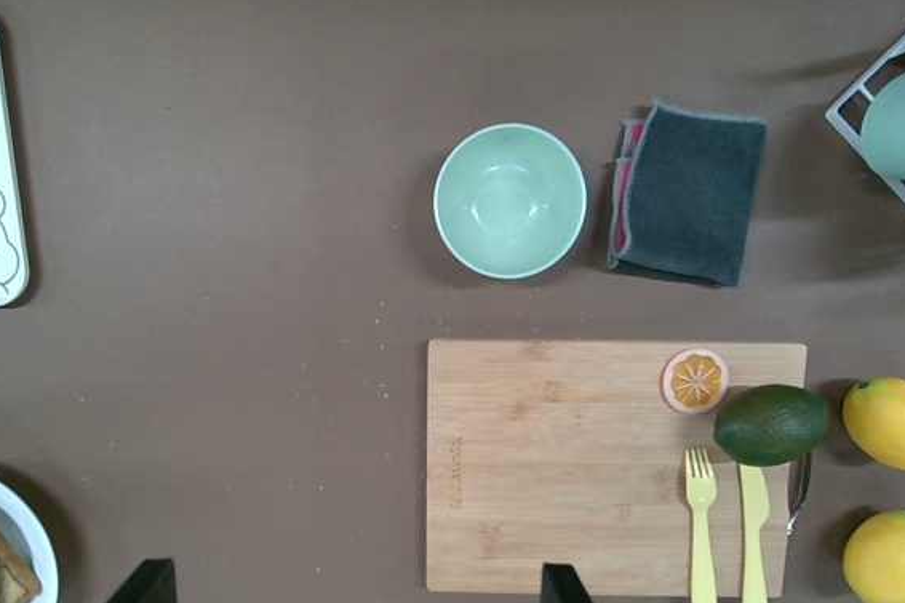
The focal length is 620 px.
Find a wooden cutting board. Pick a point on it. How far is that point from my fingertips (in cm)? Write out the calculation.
Where the fingertips would meet: at (364, 578), depth ≈ 16.4 cm
Wooden cutting board: at (555, 442), depth ≈ 55.6 cm
Forward = object depth - fingertip depth = 55.6 - 16.4 = 39.2 cm
Right of the fingertips ≈ 14.6 cm
Down from the fingertips ≈ 2.0 cm
Distance = √(forward² + right² + down²) = √(39.2² + 14.6² + 2.0²) = 41.9 cm
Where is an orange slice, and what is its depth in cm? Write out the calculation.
Position in the image: (694, 378)
Opposite edges: (662, 381), (728, 381)
Size in pixels = 728 - 662 = 66 px
Real size ≈ 5.6 cm
Distance = focal length × real size / size in pixels = 620 × 5.6 / 66 = 52.6 cm
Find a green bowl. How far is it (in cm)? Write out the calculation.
Position in the image: (509, 194)
Opposite edges: (510, 123), (510, 277)
Size in pixels = 277 - 123 = 154 px
Real size ≈ 12.1 cm
Distance = focal length × real size / size in pixels = 620 × 12.1 / 154 = 48.7 cm
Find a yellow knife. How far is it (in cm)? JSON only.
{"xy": [750, 477], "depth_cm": 54.9}
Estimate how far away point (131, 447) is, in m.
0.59
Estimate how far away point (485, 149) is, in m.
0.50
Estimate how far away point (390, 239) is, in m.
0.55
